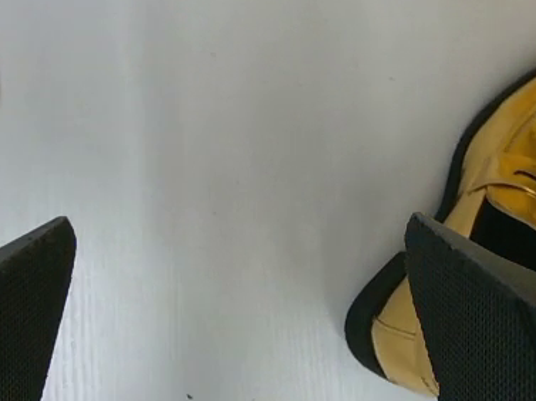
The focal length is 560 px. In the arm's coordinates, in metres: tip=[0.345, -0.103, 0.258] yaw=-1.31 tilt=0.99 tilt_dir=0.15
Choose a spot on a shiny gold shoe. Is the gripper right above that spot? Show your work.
Shiny gold shoe: at (525, 158)
Spot straight below the gripper: (181, 220)
Gap right in the image ≈ 0.221 m
Gap up in the image ≈ 0.038 m
Image right, in the arm's axes = (cos(yaw), sin(yaw)) = (cos(-1.31), sin(-1.31)) = (0.258, -0.966)
Image up, in the arm's axes = (-sin(yaw), cos(yaw)) = (0.966, 0.258)
Move = gap right * image right + gap up * image up = 0.221 * (0.258, -0.966) + 0.038 * (0.966, 0.258) = (0.094, -0.204) m
New position = tip + move = (0.345, -0.103) + (0.094, -0.204) = (0.439, -0.307) m
Distance to move = sqrt(0.094^2 + (-0.204)^2) = 0.225 m
Lined up (within 0.02 m)? 0.225 >= 0.02, so no
